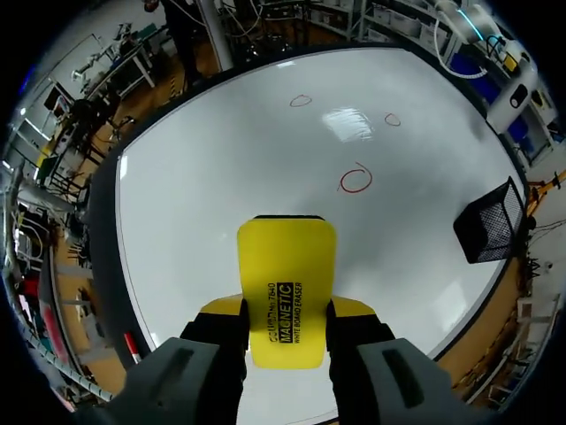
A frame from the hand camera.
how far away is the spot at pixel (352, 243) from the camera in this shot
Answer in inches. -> Roughly 7.6 inches.
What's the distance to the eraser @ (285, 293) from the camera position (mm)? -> Roughly 87 millimeters.
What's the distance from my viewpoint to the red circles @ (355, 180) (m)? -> Roughly 0.211 meters.
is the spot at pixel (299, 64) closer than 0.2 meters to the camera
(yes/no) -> No.
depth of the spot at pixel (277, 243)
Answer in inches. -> Roughly 3.4 inches.
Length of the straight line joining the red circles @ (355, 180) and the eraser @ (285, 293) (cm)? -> Roughly 17.1 centimeters.
